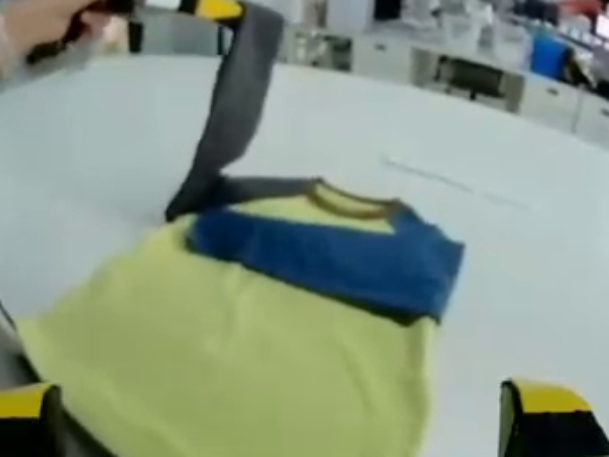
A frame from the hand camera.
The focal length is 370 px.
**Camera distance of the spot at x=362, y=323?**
~0.344 meters

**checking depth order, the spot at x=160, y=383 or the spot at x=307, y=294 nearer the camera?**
The spot at x=160, y=383

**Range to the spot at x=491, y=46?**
~2.036 meters

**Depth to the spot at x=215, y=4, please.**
~0.294 meters

